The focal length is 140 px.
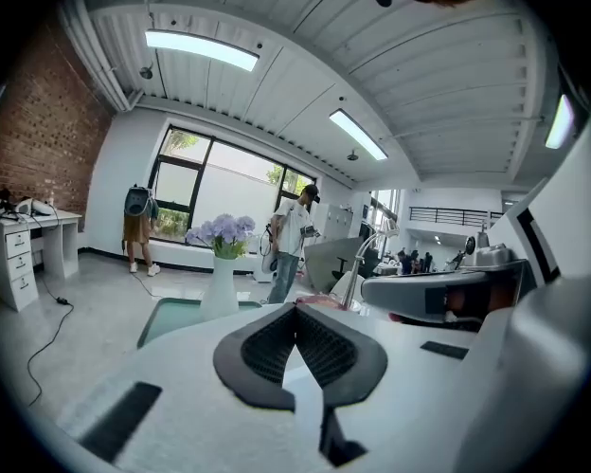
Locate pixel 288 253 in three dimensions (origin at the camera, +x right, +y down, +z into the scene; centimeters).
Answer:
(-8.0, 19.4, 160.8)

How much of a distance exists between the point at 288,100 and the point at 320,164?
1803 mm

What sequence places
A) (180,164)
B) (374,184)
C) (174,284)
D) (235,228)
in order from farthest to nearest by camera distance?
(374,184)
(180,164)
(174,284)
(235,228)

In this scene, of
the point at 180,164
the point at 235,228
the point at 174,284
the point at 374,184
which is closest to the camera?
the point at 235,228

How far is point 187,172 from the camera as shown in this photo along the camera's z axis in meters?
2.142

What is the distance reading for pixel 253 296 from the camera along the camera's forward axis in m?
2.032

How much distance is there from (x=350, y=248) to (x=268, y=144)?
2974 millimetres

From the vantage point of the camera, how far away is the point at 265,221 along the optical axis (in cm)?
316.9

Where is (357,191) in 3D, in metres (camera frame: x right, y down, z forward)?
(1.826, -1.335, 3.905)

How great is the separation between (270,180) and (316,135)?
4.539 feet

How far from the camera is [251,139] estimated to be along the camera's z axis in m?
2.425

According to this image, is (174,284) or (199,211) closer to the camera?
(174,284)

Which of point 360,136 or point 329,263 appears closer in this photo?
point 360,136

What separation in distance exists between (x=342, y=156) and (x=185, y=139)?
324.1cm

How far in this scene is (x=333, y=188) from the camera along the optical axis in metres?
3.667

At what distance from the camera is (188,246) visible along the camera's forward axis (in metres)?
2.231

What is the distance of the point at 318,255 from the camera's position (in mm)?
2827

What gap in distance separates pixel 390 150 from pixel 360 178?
1.574m

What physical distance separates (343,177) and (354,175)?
1.046 ft

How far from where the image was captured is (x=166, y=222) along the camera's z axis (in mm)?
2088

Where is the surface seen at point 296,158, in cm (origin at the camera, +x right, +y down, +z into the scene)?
(3.4, -177.5, 301.5)

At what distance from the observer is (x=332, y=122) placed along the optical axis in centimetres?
187.1

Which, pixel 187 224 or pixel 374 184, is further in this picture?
pixel 374 184
